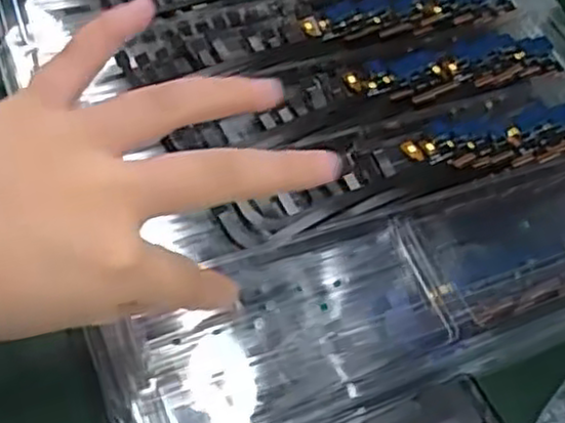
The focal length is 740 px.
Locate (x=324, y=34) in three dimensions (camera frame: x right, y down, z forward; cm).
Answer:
(2.0, -8.6, 35.9)

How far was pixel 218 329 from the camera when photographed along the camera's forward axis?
0.280m

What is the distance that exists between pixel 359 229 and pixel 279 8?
0.126m

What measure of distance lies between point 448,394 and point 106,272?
0.142 meters

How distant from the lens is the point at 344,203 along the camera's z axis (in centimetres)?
30.9

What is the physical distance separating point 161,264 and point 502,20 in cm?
23.9

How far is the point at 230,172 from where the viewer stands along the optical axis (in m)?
0.235

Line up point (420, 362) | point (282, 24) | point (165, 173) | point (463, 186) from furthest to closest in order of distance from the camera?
point (282, 24) → point (463, 186) → point (420, 362) → point (165, 173)

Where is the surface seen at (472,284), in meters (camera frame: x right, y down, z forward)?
(0.077, 0.030, 0.305)

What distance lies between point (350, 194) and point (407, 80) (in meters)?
0.073

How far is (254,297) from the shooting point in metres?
0.289

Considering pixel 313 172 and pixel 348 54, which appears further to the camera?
pixel 348 54

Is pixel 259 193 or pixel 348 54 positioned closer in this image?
pixel 259 193

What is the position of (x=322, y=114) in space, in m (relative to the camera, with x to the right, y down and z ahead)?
(0.018, -0.043, 0.329)

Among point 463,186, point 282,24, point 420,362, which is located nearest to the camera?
point 420,362

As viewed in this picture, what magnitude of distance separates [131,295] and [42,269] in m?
0.029

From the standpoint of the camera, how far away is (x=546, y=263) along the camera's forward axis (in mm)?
315

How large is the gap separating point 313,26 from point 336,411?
0.184 metres

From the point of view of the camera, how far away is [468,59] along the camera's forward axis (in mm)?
361

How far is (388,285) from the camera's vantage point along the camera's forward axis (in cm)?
29.8

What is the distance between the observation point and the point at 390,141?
32.8 cm

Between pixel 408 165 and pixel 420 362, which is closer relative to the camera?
pixel 420 362

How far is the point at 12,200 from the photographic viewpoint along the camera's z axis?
8.07 inches
